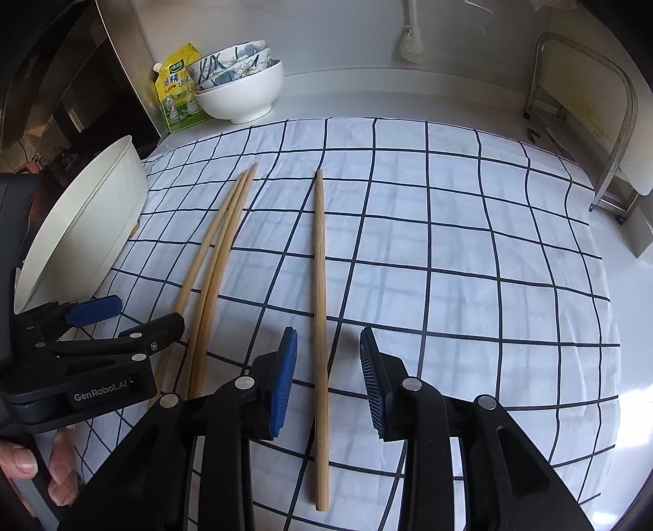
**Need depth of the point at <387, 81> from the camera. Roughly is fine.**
29 centimetres

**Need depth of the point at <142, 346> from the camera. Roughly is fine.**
10 centimetres

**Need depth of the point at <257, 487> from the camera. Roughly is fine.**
10 centimetres

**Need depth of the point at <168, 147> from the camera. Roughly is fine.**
35 centimetres

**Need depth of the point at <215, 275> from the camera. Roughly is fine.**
16 centimetres

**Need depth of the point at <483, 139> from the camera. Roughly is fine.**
16 centimetres

